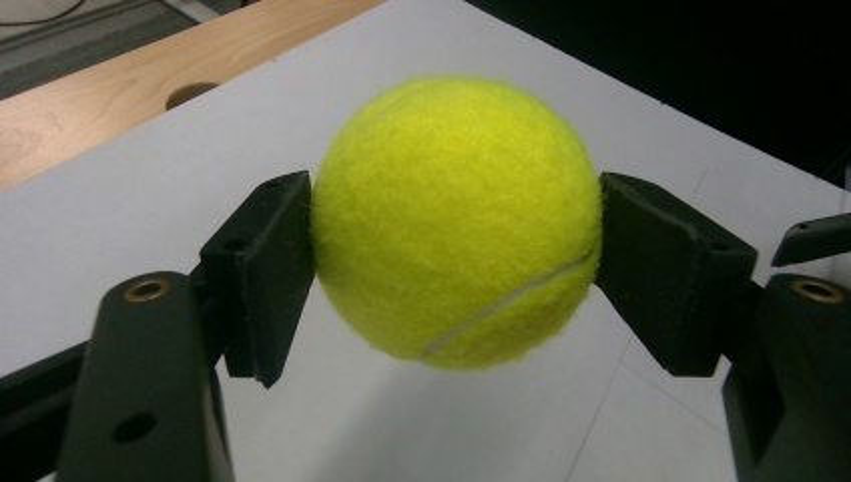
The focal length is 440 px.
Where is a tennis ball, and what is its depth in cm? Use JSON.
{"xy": [456, 211], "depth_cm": 8.7}
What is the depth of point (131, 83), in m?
0.32
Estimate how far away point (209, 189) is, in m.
0.24
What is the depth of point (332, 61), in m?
0.33
